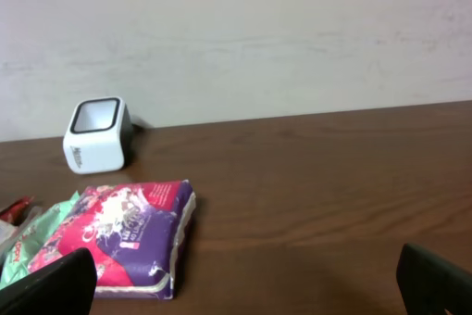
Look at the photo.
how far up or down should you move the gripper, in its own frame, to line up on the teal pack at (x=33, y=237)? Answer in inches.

down: 4.3in

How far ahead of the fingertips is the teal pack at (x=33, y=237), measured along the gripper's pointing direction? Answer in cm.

roughly 15.7cm

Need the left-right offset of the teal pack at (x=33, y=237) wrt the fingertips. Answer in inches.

left: 7.9in

